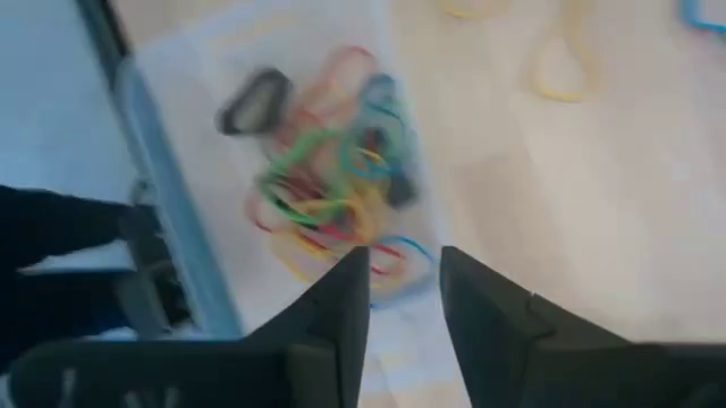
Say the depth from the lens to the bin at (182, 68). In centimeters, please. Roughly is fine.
26 cm.

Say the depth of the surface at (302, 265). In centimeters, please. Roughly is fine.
26 cm.

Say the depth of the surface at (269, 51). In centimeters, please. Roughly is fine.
25 cm.

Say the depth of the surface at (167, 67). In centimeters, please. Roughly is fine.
26 cm.

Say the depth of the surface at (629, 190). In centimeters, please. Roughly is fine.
22 cm.

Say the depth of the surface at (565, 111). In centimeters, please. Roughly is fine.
22 cm.

